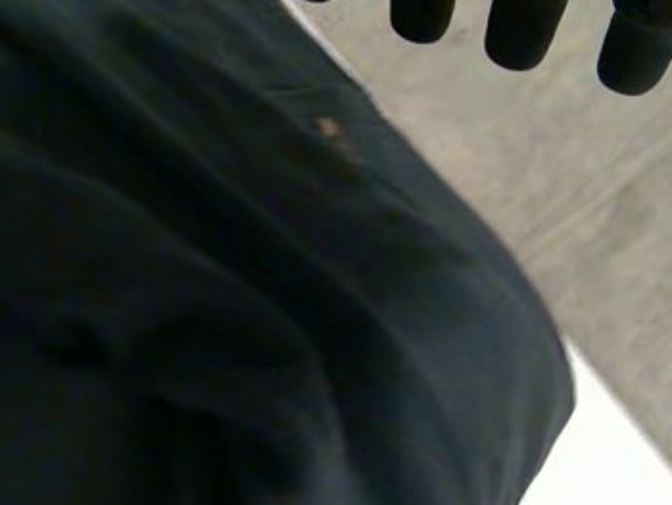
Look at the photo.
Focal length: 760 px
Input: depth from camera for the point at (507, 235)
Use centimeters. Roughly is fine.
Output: About 72 cm.
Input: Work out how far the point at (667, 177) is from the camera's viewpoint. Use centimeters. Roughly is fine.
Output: About 66 cm.
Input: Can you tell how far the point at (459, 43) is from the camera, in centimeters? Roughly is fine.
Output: About 76 cm.
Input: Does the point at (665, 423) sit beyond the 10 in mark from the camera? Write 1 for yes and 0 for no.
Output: 1
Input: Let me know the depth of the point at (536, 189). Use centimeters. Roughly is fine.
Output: About 71 cm.
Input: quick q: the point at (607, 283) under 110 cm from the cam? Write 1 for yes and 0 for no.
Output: 1
